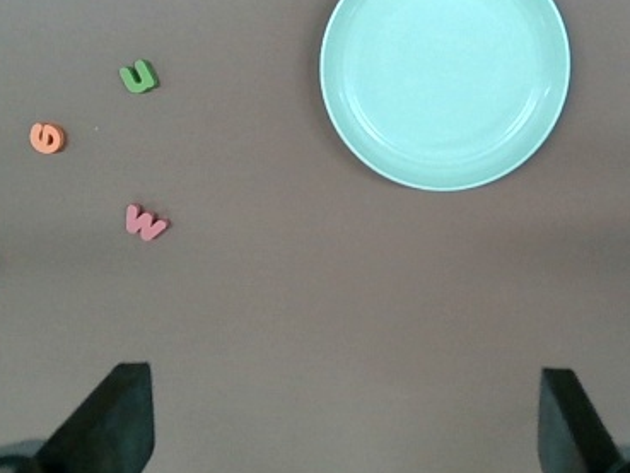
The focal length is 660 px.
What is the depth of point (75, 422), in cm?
12.2
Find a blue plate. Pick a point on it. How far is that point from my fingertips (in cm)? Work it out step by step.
Where the fingertips would meet: pixel (351, 383), depth ≈ 16.4 cm
Blue plate: pixel (446, 45), depth ≈ 54.1 cm
Forward = object depth - fingertip depth = 54.1 - 16.4 = 37.7 cm
Right of the fingertips ≈ 5.3 cm
Down from the fingertips ≈ -13.9 cm
Total distance = √(forward² + right² + down²) = √(37.7² + 5.3² + (-13.9)²) = 40.5 cm
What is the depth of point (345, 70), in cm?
54.0
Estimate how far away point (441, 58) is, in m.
0.544
